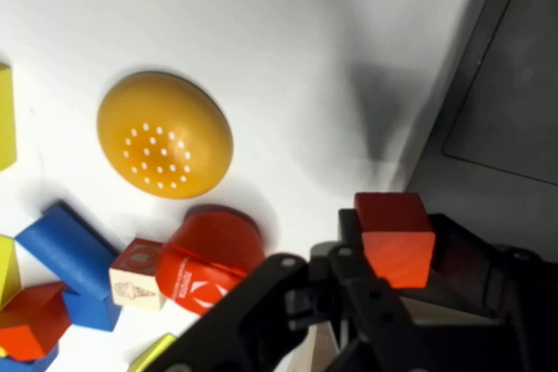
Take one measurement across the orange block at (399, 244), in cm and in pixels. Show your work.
True size ≈ 4.1 cm
Edges: (389, 192), (409, 288)
Size in pixels = √((409 - 389)² + (288 - 192)²) = 98 px
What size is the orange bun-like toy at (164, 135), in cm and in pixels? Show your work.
True size ≈ 5.9 cm
Edges: (123, 177), (206, 94)
Size in pixels = √((206 - 123)² + (177 - 94)²) = 117 px
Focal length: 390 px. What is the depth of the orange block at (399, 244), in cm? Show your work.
Distance = focal length × true size / size in pixels = 390 × 4.1 / 98 = 16.3 cm
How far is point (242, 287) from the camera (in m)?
0.107
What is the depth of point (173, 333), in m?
0.288
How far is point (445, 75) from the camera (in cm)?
17.1
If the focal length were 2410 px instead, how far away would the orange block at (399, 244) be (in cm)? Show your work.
Distance = focal length × true size / size in pixels = 2410 × 4.1 / 98 = 100.8 cm
